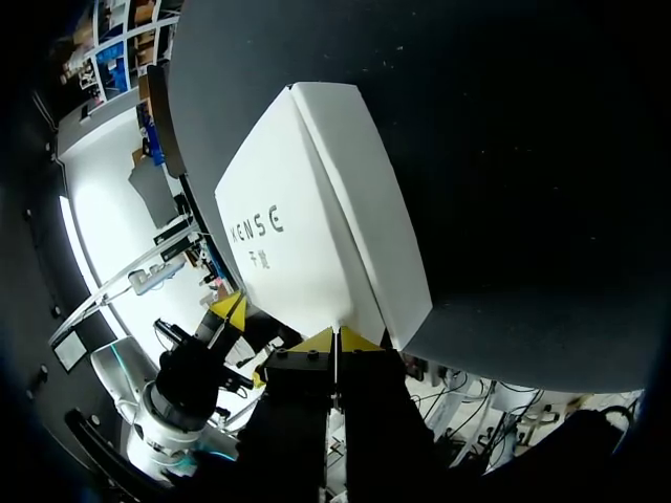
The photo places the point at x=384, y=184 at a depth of 4in.
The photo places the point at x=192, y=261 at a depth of 79in.
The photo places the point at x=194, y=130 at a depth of 13in.
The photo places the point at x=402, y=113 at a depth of 3in.
